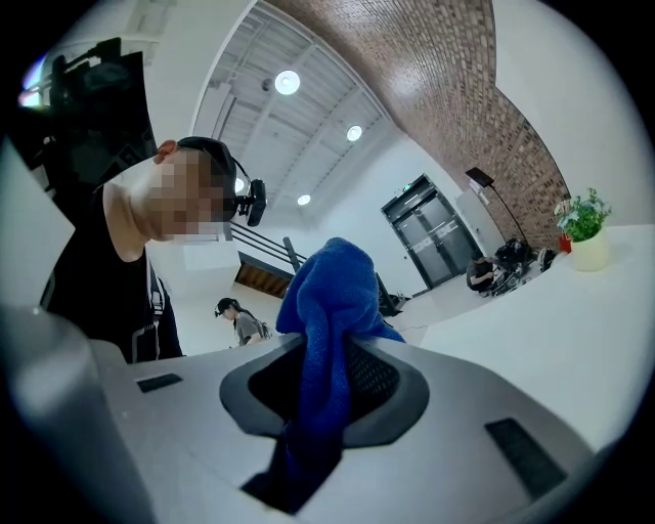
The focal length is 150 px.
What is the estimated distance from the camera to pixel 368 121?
4.482 meters

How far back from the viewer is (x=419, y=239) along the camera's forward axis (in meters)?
4.512

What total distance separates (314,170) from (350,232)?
2.980 meters

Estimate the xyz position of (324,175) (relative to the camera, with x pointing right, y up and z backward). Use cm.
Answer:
(-13.9, 366.9, -631.9)

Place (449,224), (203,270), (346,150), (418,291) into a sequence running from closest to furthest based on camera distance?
(203,270) < (449,224) < (418,291) < (346,150)

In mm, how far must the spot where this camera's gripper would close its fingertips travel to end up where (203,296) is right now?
4607

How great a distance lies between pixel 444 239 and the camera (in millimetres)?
3976

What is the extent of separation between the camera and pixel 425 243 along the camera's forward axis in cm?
439.2

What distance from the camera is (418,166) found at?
407.8cm

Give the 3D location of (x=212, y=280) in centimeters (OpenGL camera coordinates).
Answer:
(-260.4, -49.8, -299.0)

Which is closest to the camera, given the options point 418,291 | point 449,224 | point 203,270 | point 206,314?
point 203,270

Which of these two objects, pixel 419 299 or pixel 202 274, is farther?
pixel 419 299

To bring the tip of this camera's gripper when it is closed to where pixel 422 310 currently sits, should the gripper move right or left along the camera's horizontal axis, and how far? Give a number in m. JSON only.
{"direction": "right", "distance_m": 2.322}

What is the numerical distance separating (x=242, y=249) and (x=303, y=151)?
3942 millimetres

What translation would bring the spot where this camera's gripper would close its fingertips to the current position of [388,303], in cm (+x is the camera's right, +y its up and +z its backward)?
(163.1, -115.1, -381.8)

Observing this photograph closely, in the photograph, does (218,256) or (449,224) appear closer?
(218,256)

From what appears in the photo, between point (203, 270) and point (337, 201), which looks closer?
point (203, 270)

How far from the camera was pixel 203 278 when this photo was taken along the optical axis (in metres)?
2.724

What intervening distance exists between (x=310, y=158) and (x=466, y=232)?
5.772 metres

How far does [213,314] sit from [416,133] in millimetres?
7246

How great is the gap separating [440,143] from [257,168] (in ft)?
17.838

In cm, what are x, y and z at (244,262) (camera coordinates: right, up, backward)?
(-202.9, -8.9, -346.6)

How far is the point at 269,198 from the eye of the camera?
620.4 cm

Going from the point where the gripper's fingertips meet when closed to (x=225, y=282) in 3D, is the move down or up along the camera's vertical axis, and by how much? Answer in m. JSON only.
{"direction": "down", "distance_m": 0.543}

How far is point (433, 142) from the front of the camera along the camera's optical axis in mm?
2761

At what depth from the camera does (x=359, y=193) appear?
222.09 inches

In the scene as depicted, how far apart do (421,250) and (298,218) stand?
5.401 meters
